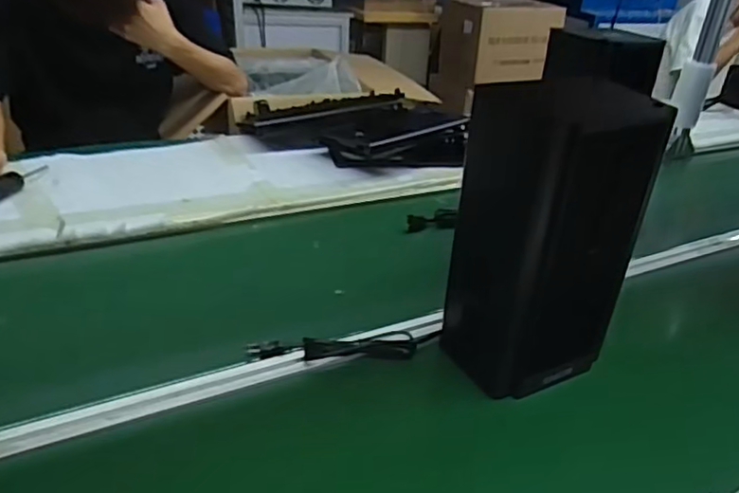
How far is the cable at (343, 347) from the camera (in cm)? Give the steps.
Edges: (248, 346), (432, 340)
Actual span ≈ 24.0 cm
Apparent span = √((432 - 248)² + (346 - 340)²) = 184 px
Focal length ≈ 630 px
Distance = focal length × actual span / apparent span = 630 × 24.0 / 184 = 82.2 cm
